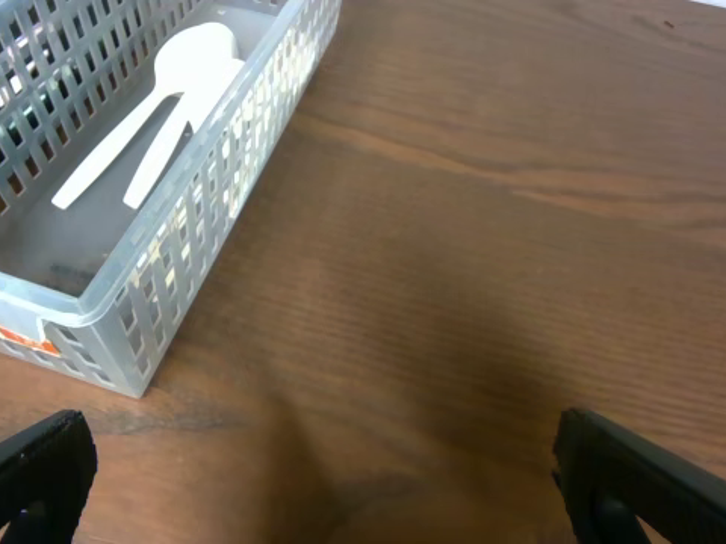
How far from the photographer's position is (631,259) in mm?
291

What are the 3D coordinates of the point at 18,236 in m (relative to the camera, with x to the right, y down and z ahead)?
(-0.172, -0.018, 0.228)

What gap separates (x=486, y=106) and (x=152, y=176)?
0.233 m

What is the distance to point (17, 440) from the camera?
0.238ft

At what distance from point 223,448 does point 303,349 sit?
0.179 feet

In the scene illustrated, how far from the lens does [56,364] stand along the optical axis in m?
0.185

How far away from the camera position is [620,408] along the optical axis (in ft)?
0.767

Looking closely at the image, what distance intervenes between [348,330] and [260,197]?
0.094 m

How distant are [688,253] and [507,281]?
0.119 m

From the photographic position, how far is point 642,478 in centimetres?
7.5

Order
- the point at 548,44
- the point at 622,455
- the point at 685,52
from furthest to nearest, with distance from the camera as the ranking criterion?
the point at 685,52, the point at 548,44, the point at 622,455

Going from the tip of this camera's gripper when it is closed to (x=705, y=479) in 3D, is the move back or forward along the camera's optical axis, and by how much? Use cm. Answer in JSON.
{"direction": "back", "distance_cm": 2.5}

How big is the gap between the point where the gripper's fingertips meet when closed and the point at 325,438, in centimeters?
11.2

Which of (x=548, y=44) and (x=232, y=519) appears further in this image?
(x=548, y=44)

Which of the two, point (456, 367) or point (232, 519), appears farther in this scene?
point (456, 367)

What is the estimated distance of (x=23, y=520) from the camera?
0.253ft

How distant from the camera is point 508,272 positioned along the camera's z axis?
0.269 metres

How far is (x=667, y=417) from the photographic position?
0.771ft

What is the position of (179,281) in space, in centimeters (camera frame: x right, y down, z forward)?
(-7.2, 0.4, 18.6)

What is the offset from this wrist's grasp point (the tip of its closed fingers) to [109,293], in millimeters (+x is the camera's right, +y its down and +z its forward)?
(-60, -28, 34)

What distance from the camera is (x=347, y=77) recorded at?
1.144ft

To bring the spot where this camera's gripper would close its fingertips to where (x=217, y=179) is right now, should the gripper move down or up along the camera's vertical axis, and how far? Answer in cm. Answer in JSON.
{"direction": "up", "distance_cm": 7.2}

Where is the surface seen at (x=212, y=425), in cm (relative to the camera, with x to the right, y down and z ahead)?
(-6.1, 6.3, 19.5)

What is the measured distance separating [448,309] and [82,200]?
199 mm

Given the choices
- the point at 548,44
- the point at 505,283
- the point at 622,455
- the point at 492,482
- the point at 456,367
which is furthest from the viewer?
the point at 548,44

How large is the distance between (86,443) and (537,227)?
261 millimetres

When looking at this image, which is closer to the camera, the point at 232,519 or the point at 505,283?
the point at 232,519
